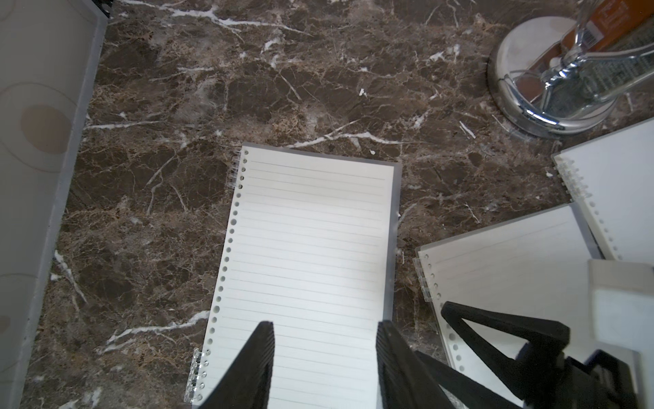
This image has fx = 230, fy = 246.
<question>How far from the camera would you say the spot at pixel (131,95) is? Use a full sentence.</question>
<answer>In this image, the depth of the spot at pixel (131,95) is roughly 11.5 in.</answer>
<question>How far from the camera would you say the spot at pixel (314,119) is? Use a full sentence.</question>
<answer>In this image, the depth of the spot at pixel (314,119) is roughly 11.1 in.</answer>
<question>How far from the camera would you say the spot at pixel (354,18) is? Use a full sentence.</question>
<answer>In this image, the depth of the spot at pixel (354,18) is roughly 12.1 in.</answer>
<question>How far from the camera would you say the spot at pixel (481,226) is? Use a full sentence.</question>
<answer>In this image, the depth of the spot at pixel (481,226) is roughly 10.1 in.</answer>
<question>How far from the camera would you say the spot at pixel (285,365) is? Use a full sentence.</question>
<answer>In this image, the depth of the spot at pixel (285,365) is roughly 9.1 in.</answer>
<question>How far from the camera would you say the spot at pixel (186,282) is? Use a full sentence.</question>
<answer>In this image, the depth of the spot at pixel (186,282) is roughly 9.8 in.</answer>
